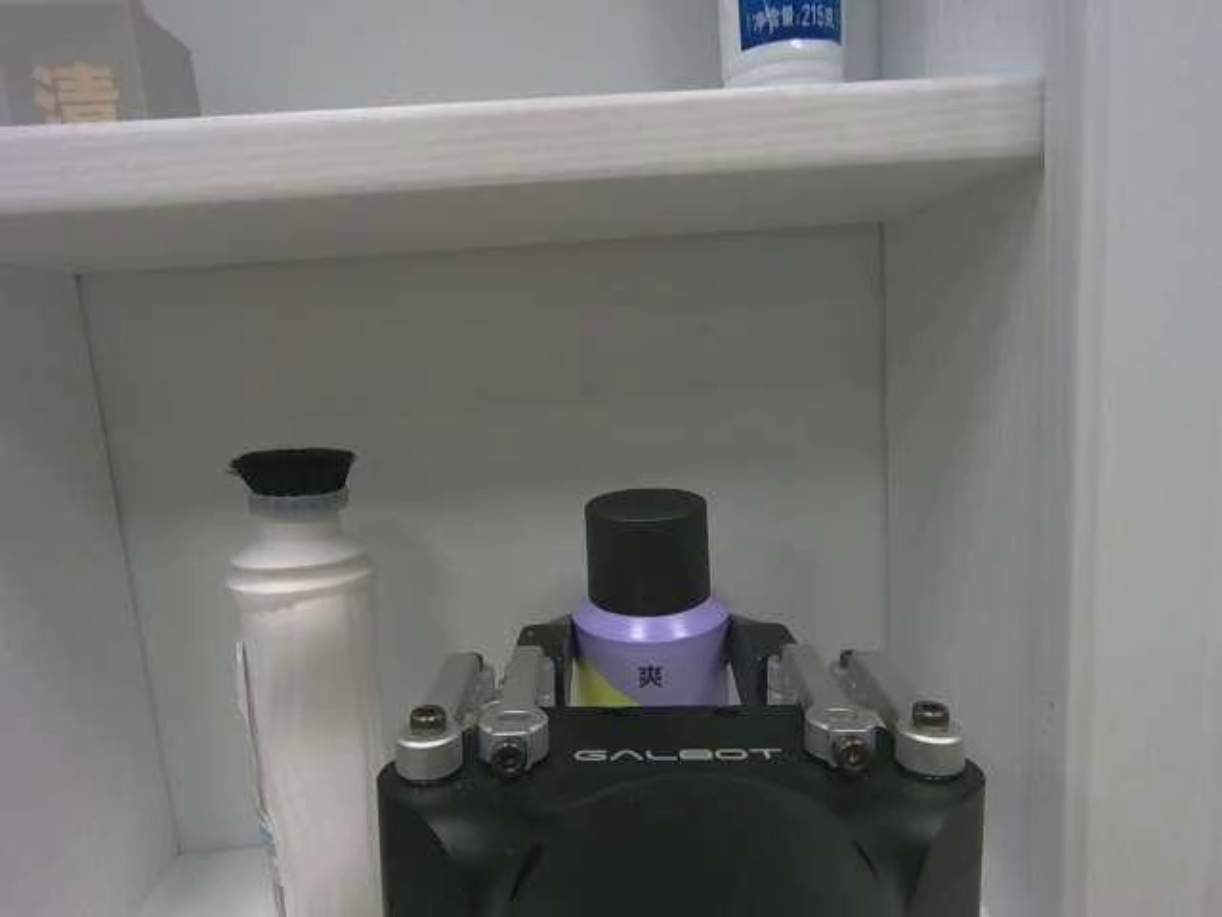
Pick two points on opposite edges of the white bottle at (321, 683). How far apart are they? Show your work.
Real span: about 3.6 cm
Edges: (239, 690), (374, 680)
Span in pixels = sqrt((374 - 239)^2 + (690 - 680)^2) = 135 px
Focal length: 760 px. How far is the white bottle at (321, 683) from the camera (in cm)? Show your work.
Depth = focal length * real span / span in pixels = 760 * 3.6 / 135 = 20.3 cm
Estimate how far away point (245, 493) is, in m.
0.26
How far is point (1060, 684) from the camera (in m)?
0.17
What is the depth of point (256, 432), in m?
0.26
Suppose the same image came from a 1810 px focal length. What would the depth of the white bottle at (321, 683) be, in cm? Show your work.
Depth = focal length * real span / span in pixels = 1810 * 3.6 / 135 = 48.3 cm
